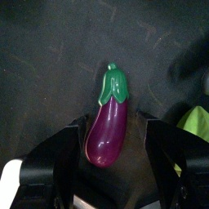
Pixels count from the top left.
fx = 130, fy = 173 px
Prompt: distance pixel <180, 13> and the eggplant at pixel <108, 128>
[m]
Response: ~0.121m

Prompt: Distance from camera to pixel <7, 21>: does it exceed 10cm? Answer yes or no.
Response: Yes

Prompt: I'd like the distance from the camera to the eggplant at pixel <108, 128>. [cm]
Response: ~13.4cm

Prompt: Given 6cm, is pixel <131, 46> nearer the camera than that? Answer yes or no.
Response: No

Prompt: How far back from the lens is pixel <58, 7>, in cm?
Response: ~15.1cm

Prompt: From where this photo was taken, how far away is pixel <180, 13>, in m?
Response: ~0.137m

